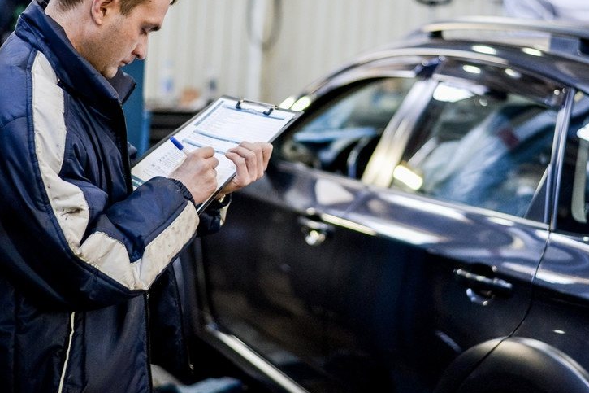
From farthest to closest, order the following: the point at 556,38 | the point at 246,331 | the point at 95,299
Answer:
the point at 246,331
the point at 556,38
the point at 95,299

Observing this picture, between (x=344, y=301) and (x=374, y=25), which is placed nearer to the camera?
(x=344, y=301)

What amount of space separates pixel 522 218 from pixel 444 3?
7.72m

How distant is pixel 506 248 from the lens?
232 cm

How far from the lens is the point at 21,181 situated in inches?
60.0

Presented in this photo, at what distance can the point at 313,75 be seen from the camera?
32.1ft

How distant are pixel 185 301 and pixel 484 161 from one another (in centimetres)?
151

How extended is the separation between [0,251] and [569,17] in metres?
8.91

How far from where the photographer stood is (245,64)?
9624 mm

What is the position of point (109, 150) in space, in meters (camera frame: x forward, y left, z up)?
(1.72, 0.36, 0.09)

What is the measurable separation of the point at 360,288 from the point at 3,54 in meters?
1.45

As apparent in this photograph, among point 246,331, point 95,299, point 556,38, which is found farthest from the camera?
point 246,331

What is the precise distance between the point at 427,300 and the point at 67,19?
4.29ft

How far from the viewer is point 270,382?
3.28 m

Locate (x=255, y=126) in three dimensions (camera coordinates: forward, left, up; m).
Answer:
(1.97, 0.09, 0.16)

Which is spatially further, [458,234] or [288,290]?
[288,290]

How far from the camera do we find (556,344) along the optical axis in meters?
2.11

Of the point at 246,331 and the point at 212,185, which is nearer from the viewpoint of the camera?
the point at 212,185

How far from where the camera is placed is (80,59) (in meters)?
1.61

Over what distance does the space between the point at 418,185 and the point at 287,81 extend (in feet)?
22.9

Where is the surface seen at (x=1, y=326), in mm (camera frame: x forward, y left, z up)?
(1627, 525, -232)

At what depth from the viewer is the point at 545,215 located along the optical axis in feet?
7.63

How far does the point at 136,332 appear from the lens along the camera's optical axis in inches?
69.3
